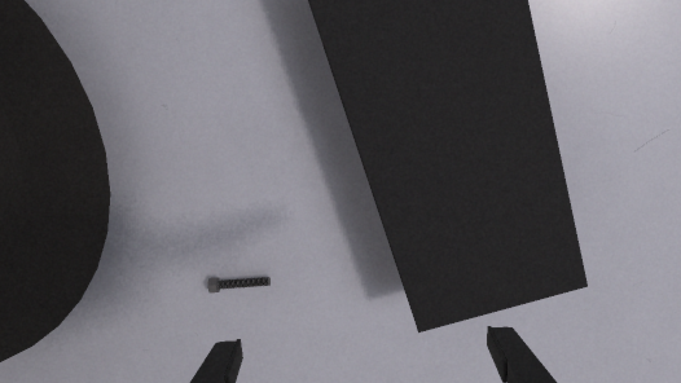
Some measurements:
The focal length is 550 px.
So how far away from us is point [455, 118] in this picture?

About 8.5 inches.

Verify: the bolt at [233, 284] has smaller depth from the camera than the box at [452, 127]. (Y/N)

N.

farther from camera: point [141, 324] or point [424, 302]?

Point [141, 324].

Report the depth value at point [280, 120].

About 10.5 inches.

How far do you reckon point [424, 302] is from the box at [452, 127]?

About 3.2 inches.

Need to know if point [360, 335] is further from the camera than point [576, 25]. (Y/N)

Y.

